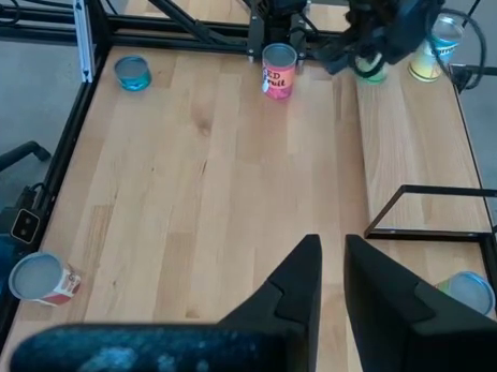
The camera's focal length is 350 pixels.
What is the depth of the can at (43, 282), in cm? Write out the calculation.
True span ~ 6.2 cm
Endpoints: (40, 302), (49, 255)
Apparent span = sqrt((49 - 40)**2 + (302 - 255)**2) = 48 px
Depth = focal length * true span / apparent span = 350 * 6.2 / 48 = 45.2 cm
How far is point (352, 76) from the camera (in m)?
0.755
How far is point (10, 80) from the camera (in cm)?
169.2
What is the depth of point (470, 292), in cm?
47.4
